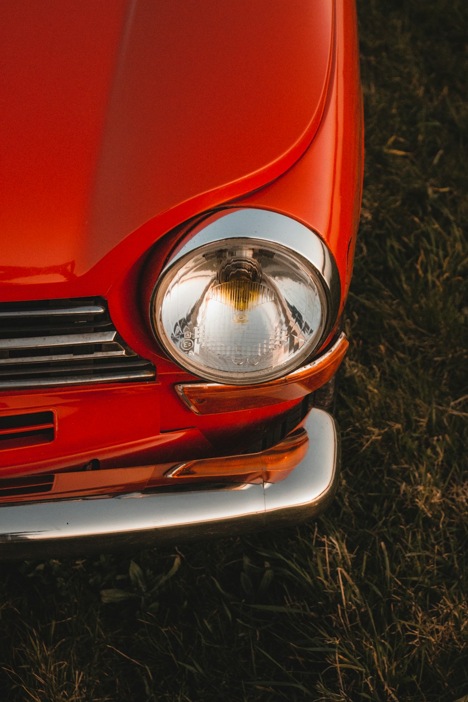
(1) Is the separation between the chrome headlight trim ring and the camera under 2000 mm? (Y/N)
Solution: Y
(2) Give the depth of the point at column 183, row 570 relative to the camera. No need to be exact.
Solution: 1282 mm
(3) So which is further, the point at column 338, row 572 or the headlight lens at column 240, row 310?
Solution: The point at column 338, row 572
